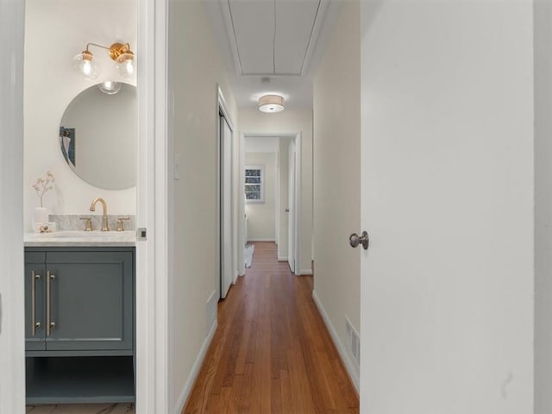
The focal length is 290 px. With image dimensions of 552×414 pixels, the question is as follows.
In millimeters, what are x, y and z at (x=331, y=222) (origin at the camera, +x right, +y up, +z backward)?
(428, -116, -2236)

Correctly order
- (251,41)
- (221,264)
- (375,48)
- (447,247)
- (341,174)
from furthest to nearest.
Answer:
(221,264) > (251,41) > (341,174) > (375,48) > (447,247)

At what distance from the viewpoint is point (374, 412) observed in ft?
2.93

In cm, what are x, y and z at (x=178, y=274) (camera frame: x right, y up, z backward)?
(-47, -33, -142)

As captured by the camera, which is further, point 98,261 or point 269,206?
point 269,206

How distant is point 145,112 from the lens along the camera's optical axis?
1.20 meters

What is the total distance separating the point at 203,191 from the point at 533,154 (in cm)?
183

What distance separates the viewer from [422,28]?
63cm

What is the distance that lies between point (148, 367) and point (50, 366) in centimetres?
89

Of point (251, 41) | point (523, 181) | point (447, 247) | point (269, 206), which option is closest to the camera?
point (523, 181)

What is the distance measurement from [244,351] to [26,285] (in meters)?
1.32

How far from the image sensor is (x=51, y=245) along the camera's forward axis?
4.56 feet

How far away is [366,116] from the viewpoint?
98 centimetres

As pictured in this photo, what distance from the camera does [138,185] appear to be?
121cm

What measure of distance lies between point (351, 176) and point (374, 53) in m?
0.86

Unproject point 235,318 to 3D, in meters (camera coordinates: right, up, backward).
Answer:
(-0.36, -1.00, -2.60)

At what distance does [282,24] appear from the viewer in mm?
2143

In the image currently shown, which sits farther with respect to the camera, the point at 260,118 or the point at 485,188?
the point at 260,118

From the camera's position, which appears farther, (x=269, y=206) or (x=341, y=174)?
(x=269, y=206)

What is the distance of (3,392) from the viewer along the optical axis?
49 centimetres

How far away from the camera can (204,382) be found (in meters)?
1.67

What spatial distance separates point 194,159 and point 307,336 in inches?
61.6

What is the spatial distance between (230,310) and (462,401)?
98.0 inches
